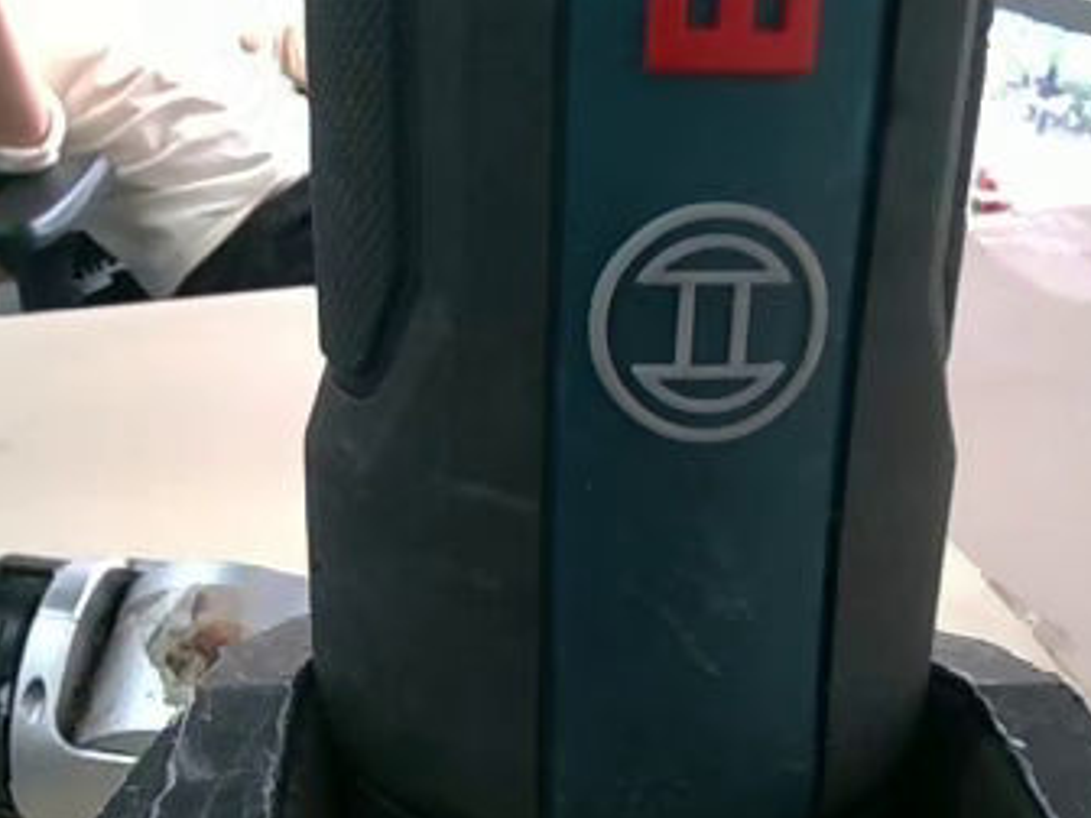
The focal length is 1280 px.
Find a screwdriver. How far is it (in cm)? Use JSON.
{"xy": [628, 391], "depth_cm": 6.2}
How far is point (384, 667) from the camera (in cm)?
7.1
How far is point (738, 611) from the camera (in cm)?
6.5
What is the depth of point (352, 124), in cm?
6.3
